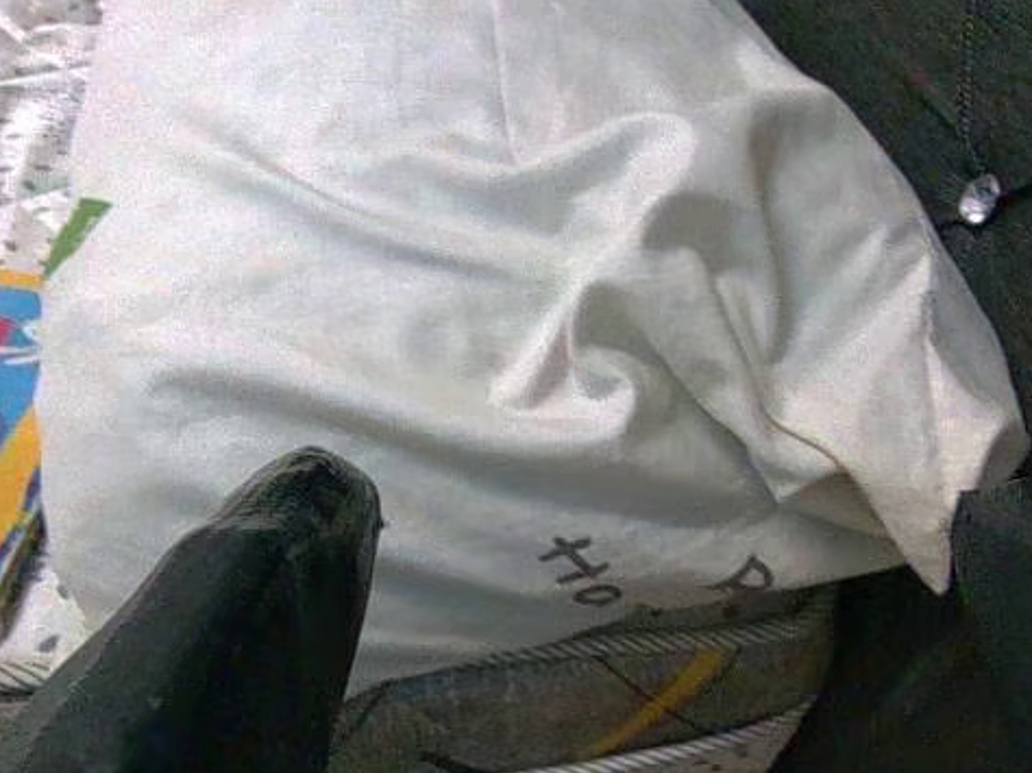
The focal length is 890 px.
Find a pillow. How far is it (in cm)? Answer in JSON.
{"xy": [527, 297], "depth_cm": 27.3}
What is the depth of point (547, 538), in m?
0.282
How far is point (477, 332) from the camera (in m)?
0.271
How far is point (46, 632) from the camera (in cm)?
31.7
